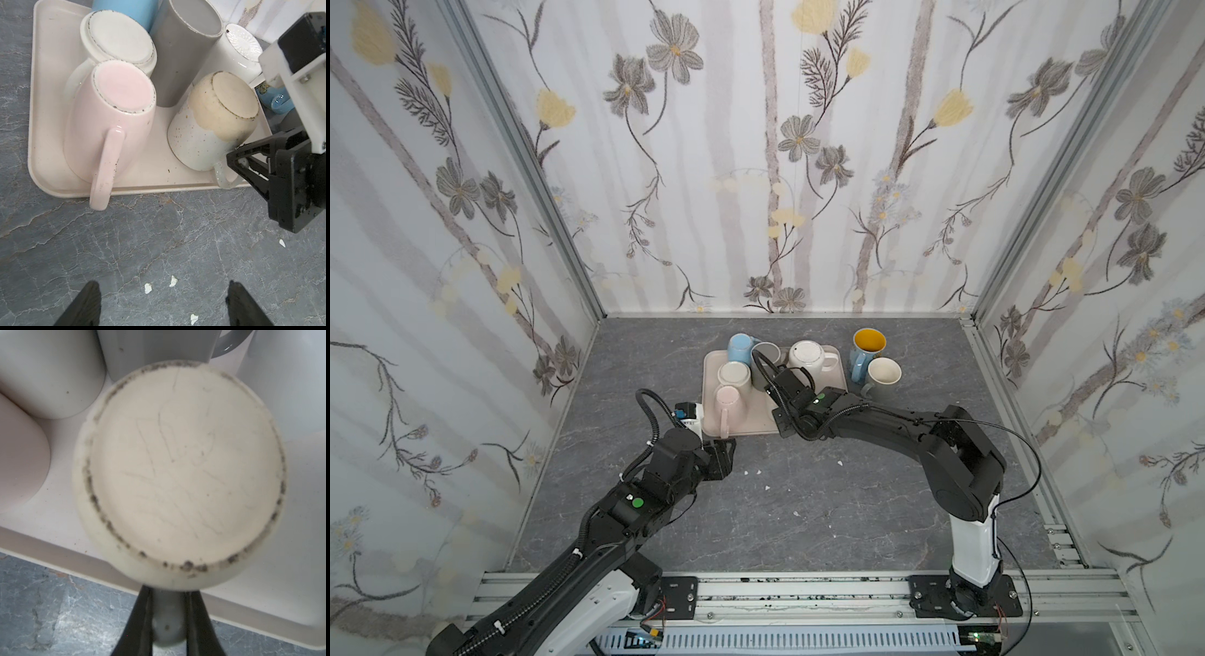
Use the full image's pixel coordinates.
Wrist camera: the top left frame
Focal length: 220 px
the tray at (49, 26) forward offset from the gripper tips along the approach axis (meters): 0.279
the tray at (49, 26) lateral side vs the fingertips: left
